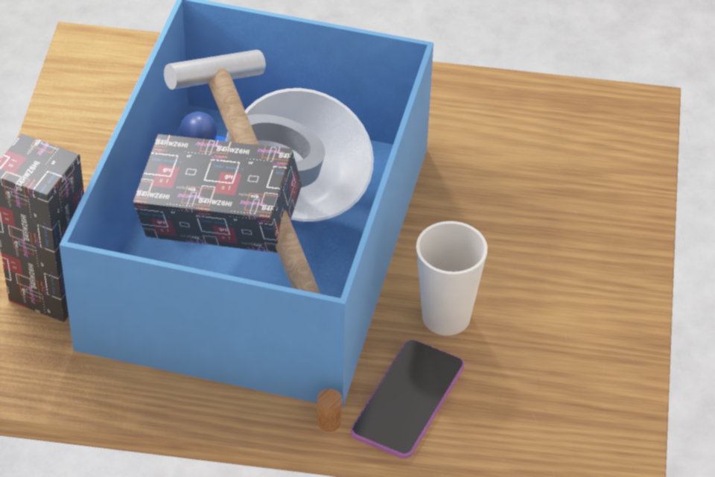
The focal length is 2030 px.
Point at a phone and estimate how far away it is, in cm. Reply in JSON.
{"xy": [407, 399], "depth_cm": 214.3}
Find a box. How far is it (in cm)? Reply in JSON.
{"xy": [217, 192], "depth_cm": 209.3}
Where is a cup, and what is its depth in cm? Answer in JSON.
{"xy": [449, 274], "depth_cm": 212.3}
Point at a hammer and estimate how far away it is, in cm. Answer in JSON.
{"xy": [242, 133], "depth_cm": 213.0}
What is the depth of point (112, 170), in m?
2.179
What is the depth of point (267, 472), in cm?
324.6
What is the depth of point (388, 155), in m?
2.394
